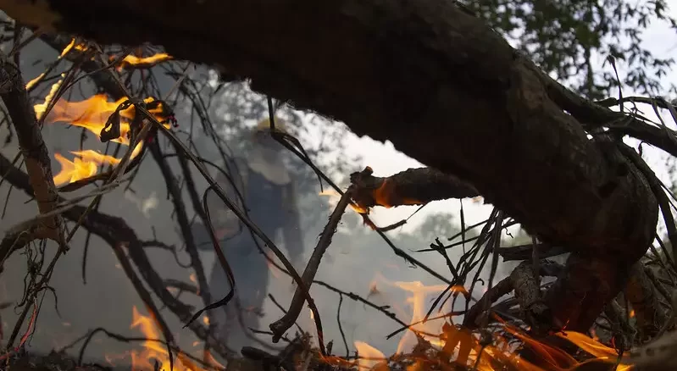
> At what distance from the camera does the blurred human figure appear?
about 4.1 meters
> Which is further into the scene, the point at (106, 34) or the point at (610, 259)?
the point at (610, 259)
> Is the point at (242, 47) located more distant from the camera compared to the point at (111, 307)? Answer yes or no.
no
